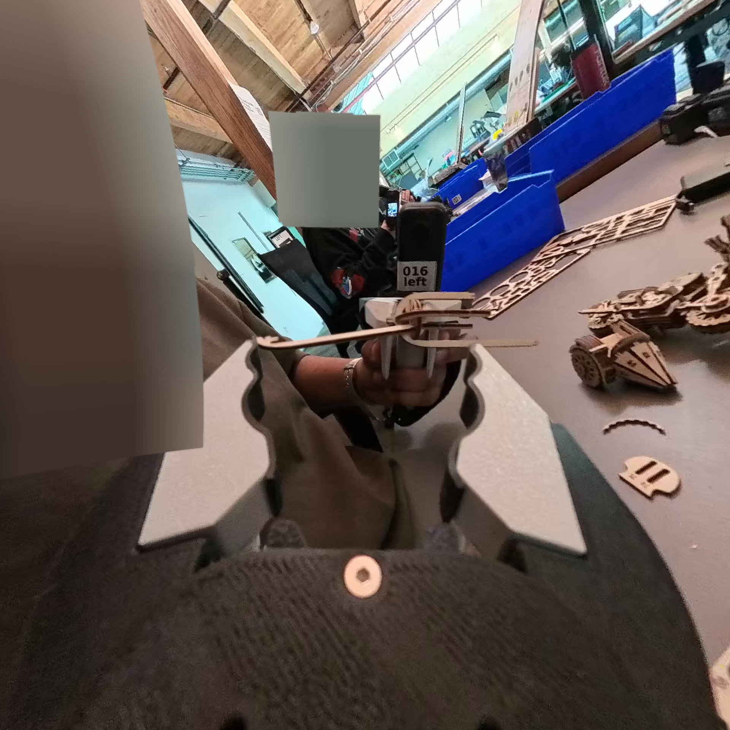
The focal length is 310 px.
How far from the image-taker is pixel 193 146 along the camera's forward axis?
450.7 centimetres

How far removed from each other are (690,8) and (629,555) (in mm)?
2919

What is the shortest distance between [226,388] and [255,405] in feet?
0.04

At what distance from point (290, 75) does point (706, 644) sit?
19.788ft

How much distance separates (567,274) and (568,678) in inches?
19.41

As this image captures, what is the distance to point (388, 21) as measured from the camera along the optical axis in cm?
457.6

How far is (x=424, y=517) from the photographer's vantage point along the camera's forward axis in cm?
26.0

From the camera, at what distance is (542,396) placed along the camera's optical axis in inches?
11.16

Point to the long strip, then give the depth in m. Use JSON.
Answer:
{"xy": [335, 340], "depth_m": 0.152}

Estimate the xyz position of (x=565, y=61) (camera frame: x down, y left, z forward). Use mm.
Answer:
(-3694, -2444, 3731)

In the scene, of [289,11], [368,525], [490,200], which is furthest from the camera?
[289,11]

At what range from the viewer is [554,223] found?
543 mm

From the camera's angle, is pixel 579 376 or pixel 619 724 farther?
pixel 579 376

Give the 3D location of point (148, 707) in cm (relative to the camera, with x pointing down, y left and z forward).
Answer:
(4.2, 2.7, 3.8)

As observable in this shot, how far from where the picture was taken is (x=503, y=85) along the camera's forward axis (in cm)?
472.6

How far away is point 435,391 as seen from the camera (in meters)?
0.27

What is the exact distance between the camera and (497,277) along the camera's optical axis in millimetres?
566

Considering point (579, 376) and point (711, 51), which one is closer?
point (579, 376)
